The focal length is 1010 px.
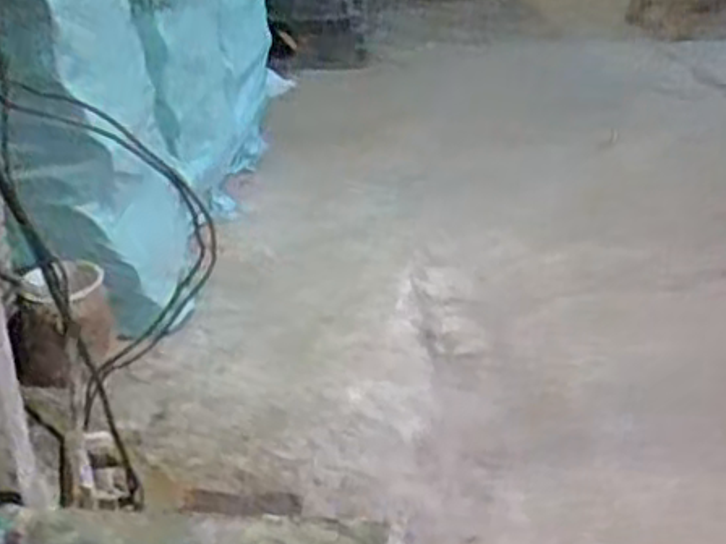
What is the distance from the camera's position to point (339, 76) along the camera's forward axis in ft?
7.513

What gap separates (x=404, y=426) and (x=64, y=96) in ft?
1.794

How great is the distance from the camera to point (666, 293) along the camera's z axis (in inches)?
55.91

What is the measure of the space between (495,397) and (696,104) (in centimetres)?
84.4

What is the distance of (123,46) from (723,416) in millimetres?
893

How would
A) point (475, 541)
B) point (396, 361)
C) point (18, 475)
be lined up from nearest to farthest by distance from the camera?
point (18, 475)
point (475, 541)
point (396, 361)

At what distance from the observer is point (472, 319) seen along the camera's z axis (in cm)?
139.8

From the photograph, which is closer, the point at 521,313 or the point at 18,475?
the point at 18,475

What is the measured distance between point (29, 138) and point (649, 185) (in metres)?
1.119

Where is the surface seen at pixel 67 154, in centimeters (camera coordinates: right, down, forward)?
(-33.6, -13.4, 115.0)

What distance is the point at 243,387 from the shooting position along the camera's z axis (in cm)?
116.9

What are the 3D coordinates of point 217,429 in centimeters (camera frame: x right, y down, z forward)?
(-15.4, 16.7, 109.0)

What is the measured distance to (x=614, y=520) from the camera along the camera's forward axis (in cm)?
121.2

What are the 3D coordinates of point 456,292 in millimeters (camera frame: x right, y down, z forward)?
(133, 28, 1435)

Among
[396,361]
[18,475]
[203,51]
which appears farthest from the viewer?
[203,51]

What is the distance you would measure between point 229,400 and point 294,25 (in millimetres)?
1191

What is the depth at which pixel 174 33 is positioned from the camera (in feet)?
4.619

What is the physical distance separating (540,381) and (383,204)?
43.8 cm

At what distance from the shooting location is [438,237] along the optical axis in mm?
1557

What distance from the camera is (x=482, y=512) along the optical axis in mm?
1188

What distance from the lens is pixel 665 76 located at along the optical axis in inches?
78.93

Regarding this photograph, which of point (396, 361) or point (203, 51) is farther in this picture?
point (203, 51)
